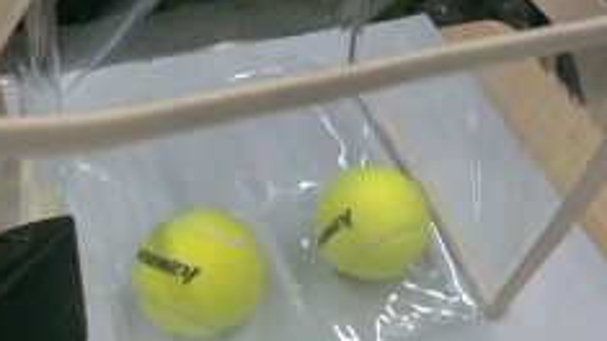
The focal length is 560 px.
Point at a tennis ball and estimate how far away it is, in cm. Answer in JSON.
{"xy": [200, 259], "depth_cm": 27.0}
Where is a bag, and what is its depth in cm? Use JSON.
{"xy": [213, 45], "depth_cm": 43.8}
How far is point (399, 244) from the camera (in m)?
0.304
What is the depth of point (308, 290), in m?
0.337
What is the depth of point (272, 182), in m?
0.381
